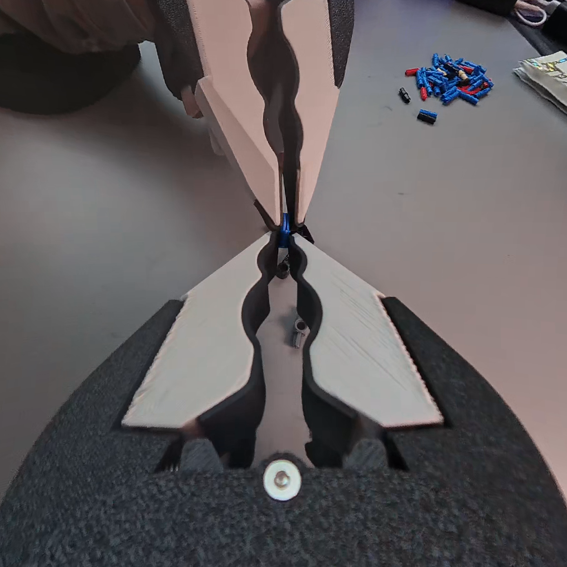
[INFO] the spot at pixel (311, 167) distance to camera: 14.1 cm
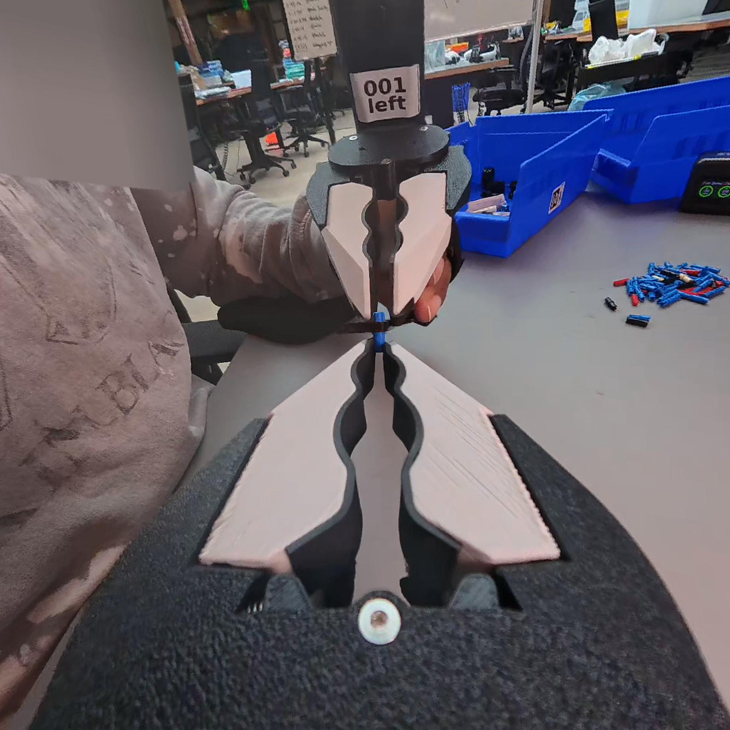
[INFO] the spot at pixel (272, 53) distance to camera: 522.5 cm
